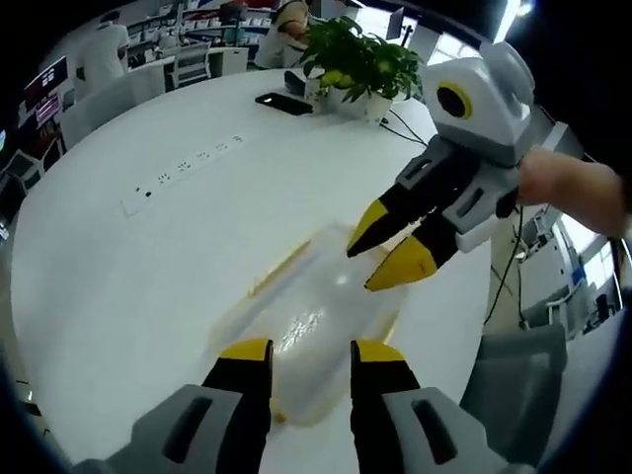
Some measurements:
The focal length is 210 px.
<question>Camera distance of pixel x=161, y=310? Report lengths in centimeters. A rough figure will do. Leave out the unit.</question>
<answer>18</answer>
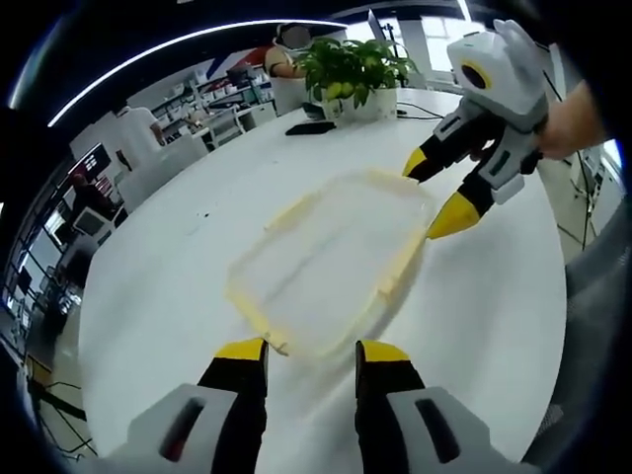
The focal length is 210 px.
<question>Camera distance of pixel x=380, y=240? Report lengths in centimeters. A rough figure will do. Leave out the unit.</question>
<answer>21</answer>
